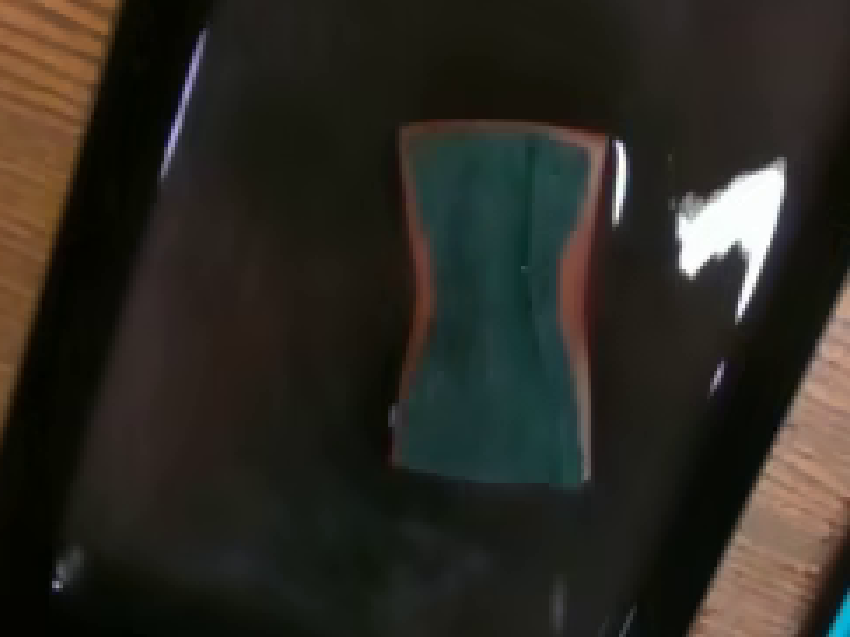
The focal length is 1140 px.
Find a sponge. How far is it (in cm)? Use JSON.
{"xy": [498, 176], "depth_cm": 28.0}
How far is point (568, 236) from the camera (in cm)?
28.7
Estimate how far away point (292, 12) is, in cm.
30.3
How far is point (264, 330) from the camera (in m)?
0.32
